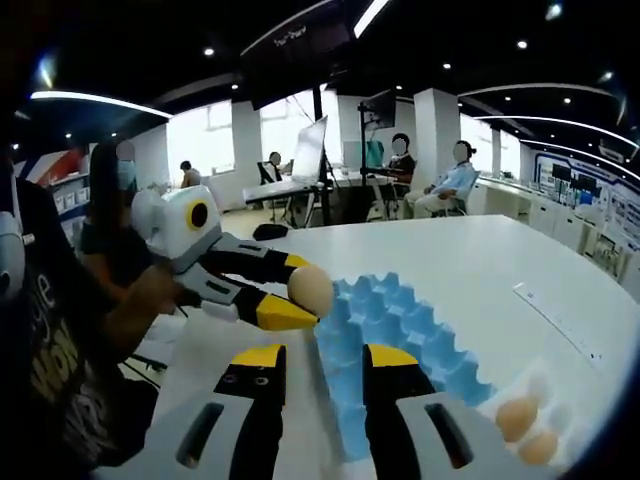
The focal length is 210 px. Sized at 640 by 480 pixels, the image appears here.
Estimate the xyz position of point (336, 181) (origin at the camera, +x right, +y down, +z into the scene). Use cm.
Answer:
(12.6, -66.7, 207.8)

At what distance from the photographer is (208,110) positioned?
3445mm

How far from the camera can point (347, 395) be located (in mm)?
146

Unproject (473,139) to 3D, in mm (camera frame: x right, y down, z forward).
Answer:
(4155, -2988, 4190)

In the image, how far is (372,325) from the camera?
0.220 m

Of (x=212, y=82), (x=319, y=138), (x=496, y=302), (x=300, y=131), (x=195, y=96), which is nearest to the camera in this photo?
(x=496, y=302)

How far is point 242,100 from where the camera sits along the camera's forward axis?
3.518 meters

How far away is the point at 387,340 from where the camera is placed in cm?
20.4

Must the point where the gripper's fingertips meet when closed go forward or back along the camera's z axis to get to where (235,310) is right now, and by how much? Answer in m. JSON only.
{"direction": "forward", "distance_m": 0.023}

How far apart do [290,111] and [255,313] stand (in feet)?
15.739

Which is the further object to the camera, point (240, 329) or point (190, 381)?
point (240, 329)

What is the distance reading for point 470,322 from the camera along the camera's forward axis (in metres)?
0.234

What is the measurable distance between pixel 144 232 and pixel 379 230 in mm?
564

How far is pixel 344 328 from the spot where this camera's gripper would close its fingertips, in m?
0.100

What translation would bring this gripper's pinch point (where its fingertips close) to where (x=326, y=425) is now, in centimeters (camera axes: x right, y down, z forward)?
(-0.9, 10.6, 1.1)

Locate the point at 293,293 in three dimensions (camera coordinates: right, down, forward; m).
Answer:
(-0.025, 0.038, 0.166)

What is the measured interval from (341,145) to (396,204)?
2.623 metres

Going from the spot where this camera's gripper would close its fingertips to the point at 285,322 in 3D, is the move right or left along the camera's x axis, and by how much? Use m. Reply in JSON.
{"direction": "left", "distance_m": 0.042}

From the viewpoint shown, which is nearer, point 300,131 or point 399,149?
point 300,131

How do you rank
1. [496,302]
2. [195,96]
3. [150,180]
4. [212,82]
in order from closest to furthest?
[496,302]
[212,82]
[195,96]
[150,180]

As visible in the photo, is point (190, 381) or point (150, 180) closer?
point (190, 381)

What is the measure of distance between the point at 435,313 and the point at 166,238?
13.31 inches

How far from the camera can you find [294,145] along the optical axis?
4.136 meters

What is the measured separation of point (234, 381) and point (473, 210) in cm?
339.0

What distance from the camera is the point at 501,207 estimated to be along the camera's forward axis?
2.245 meters

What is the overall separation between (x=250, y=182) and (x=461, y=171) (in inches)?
157.78

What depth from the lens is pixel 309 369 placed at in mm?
203
